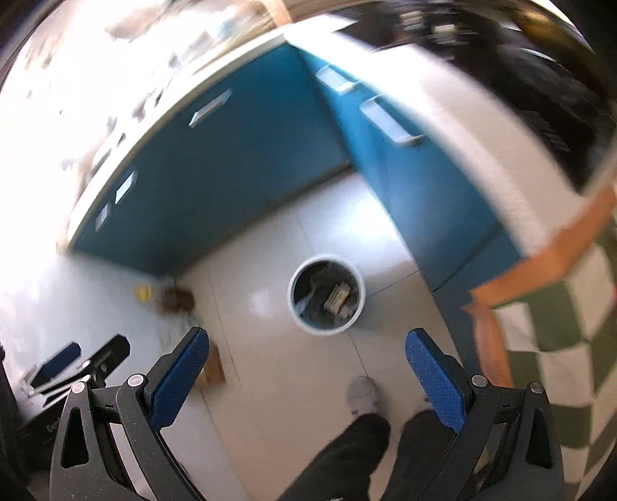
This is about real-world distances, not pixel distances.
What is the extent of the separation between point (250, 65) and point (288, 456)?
4.657 feet

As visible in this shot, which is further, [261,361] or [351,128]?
[261,361]

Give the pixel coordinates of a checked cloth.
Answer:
(555,328)

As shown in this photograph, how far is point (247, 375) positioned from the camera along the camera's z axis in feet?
3.186

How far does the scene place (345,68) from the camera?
0.323 meters

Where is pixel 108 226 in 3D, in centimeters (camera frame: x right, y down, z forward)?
(-76.9, -13.9, 68.6)

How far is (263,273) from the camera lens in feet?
3.517

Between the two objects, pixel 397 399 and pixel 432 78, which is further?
pixel 397 399

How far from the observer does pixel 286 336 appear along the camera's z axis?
958 millimetres

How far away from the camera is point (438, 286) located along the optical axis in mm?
652

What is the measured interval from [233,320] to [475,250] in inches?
40.01

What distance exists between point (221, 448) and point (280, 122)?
1.469 metres

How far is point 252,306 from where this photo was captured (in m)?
1.049

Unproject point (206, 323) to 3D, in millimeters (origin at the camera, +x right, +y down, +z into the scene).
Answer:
(-510, 312, 1113)

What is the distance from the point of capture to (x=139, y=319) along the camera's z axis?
36.73 inches

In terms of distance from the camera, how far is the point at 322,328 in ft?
2.487

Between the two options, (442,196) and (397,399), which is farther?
(397,399)

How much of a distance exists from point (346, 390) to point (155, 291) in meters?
1.080
